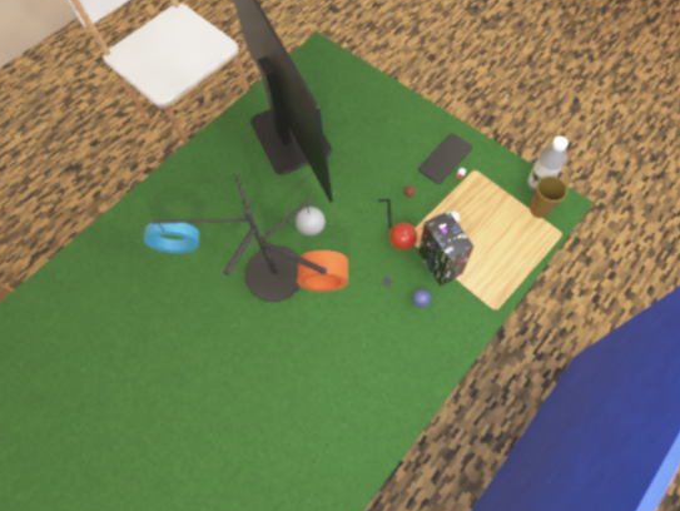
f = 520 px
What's the straight distance from the ball near <309, 221> over to the monitor near <279, 89>? Use a full sentence.
Answer:
distance from the ball near <309, 221> to the monitor near <279, 89> is roughly 0.34 m
Of the two, the surface at <283, 158> and the ball near <309, 221>, which one is farther back? Use a full sentence.
Answer:
Looking at the surface at <283, 158> and the ball near <309, 221>, the one further back is the surface at <283, 158>.
In the actual world, the surface at <244, 480> is how far from the surface at <283, 158>? Use a full sentence.
Answer:
The surface at <244, 480> and the surface at <283, 158> are 0.80 m apart.
How far away does the surface at <487, 117> sit from the point where this was shot? Use a full sentence.
Answer:
Seen from the camera, the surface at <487, 117> lies at a depth of 2.58 m.
Looking at this photo, what's the depth of the monitor near <279, 89>? Use a full sentence.
Answer:
The monitor near <279, 89> lies at roughly 1.25 m from the camera.
Which object, the surface at <252, 222> or the surface at <256, 267>, has more distance to the camera? Use a full sentence.
Answer:
In terms of distance to the camera, between the surface at <252, 222> and the surface at <256, 267> the larger belongs to the surface at <256, 267>.
